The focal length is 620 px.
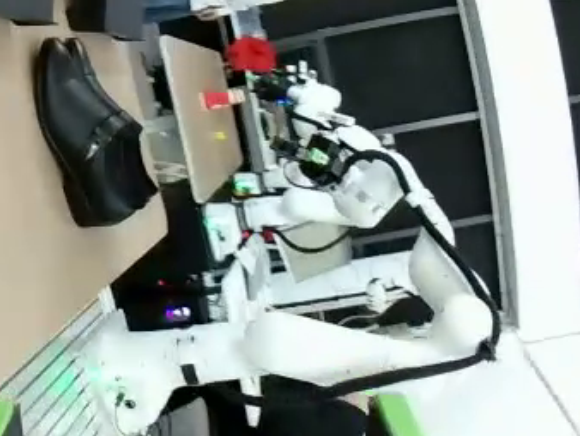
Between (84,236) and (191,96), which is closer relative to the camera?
(84,236)

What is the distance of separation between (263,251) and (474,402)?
174.1 centimetres

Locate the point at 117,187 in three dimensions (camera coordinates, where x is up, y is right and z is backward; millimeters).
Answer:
(41, -232, -818)

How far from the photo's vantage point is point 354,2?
13.442 feet

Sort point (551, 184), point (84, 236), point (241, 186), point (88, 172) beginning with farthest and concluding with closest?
point (551, 184)
point (241, 186)
point (84, 236)
point (88, 172)

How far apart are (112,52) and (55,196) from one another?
441 mm

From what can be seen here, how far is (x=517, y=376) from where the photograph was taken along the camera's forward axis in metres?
3.681

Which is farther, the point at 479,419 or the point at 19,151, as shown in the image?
the point at 479,419

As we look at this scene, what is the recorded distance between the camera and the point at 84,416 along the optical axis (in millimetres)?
1008

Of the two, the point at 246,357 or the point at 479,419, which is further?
the point at 479,419

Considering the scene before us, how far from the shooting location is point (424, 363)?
109.8 centimetres

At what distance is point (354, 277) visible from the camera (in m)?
3.625

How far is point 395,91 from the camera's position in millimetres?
4214

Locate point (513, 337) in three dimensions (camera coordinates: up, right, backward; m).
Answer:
(-0.816, 1.594, -4.158)

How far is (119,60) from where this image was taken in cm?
112.9

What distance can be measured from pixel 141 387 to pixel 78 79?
57.3 centimetres

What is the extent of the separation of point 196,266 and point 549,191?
9.146 ft

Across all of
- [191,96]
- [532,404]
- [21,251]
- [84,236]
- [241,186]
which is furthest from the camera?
[532,404]

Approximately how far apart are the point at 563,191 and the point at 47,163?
12.576 ft

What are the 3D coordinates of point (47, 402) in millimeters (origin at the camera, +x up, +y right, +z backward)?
(-290, -374, -891)

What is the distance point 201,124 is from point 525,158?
8.290 feet

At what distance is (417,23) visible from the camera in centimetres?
407.4

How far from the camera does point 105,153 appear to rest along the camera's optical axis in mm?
797
